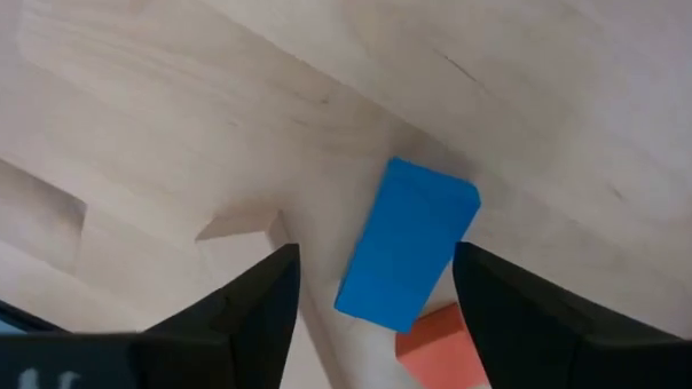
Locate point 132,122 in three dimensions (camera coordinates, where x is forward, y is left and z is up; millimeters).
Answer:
(127, 75, 25)

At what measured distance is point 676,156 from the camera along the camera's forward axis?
0.350 feet

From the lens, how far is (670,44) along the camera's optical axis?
9.4 centimetres

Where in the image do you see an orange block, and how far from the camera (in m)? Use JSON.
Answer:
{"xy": [441, 347], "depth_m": 0.141}

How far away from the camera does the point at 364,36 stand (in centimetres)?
10.3

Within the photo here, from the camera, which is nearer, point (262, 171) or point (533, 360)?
point (533, 360)

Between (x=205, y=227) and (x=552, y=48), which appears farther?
(x=205, y=227)

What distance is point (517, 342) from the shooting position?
74mm

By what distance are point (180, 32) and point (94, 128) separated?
0.170 ft

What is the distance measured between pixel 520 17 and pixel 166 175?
12.5cm

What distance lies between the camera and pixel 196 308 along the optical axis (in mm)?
66

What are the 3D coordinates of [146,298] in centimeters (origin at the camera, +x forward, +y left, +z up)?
(17.0, 9.4, -4.9)

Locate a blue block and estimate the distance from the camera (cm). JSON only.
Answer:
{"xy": [408, 261], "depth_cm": 11.9}

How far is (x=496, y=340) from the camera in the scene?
0.268 feet

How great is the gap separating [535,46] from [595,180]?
0.150ft

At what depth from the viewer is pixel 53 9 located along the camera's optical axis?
0.367 ft

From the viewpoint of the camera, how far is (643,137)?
105 millimetres

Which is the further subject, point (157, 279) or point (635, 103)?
point (157, 279)

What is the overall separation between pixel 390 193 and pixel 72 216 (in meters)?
0.136
